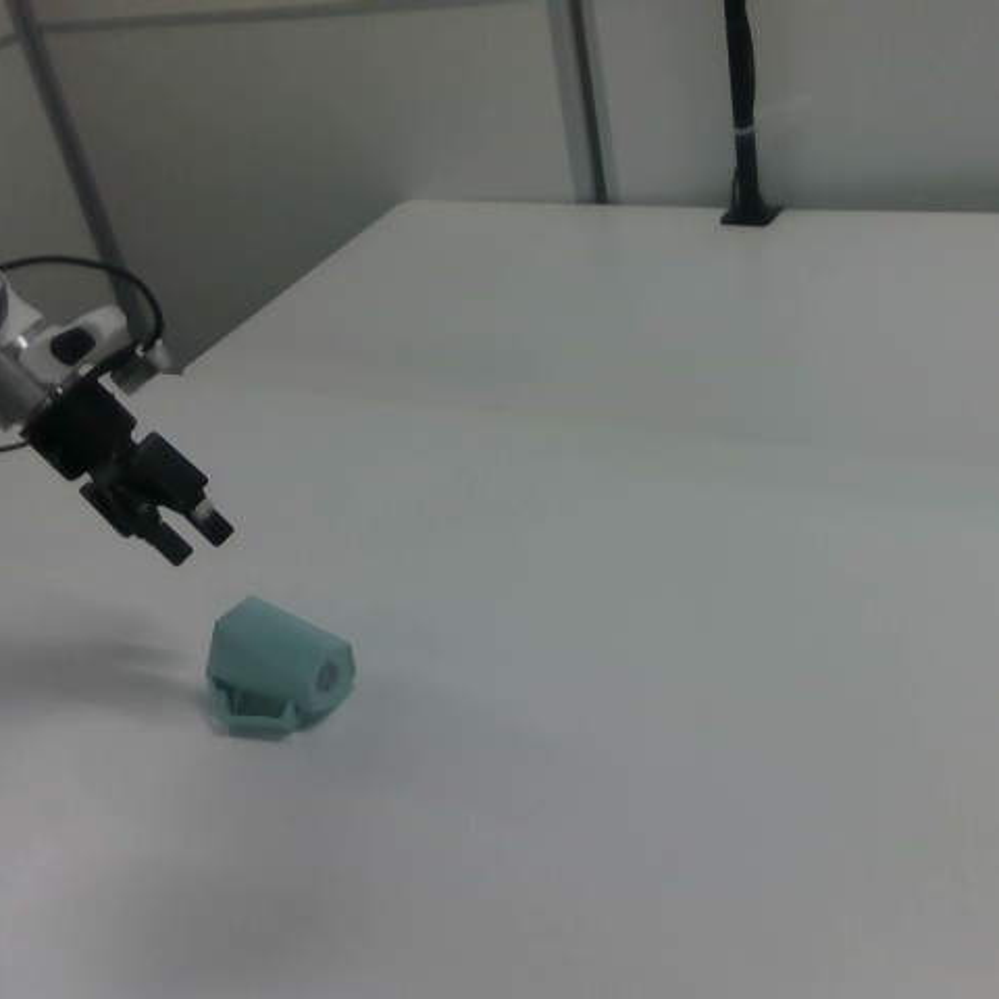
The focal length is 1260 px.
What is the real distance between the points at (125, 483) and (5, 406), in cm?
10.9
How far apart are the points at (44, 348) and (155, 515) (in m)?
0.19
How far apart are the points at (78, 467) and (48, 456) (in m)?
0.03
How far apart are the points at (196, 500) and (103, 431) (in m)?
0.09
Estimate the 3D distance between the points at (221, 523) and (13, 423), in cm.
17.8
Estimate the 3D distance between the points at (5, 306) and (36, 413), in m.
0.10
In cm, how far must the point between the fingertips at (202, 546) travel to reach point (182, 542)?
4.5
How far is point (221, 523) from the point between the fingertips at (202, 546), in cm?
5.7
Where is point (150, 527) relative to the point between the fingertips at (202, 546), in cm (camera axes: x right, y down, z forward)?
-5.2, -1.6, 2.2
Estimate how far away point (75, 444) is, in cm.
101.2
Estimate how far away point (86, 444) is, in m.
1.01
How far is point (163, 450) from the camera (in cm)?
101.1
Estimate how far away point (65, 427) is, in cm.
100.8
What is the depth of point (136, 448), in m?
1.00
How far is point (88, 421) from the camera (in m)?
1.01
